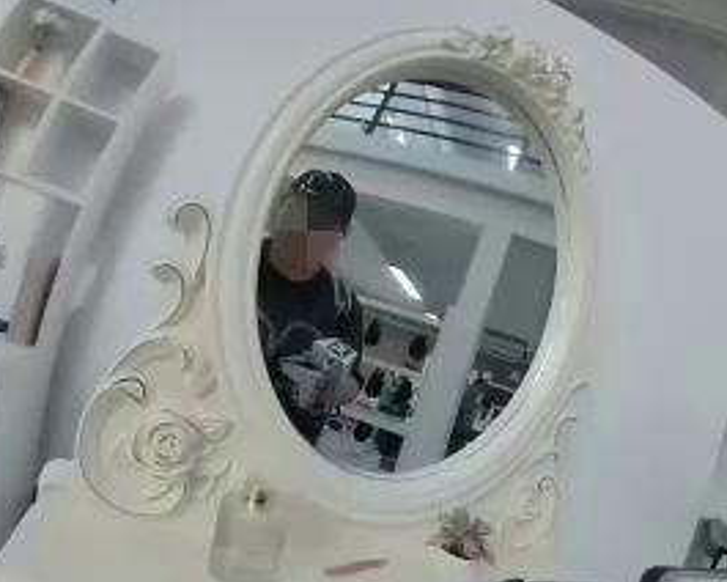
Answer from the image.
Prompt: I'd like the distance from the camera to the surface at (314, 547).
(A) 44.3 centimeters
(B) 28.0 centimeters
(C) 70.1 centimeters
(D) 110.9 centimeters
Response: A

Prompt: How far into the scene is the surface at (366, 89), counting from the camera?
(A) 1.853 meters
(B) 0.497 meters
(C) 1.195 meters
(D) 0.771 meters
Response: B

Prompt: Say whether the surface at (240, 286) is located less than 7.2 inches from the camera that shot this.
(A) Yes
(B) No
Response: B

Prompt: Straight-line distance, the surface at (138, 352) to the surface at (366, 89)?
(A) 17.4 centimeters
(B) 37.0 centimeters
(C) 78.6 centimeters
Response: B

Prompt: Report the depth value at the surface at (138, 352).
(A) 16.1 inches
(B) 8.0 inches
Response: A

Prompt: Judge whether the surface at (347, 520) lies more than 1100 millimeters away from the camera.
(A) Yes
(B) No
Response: B

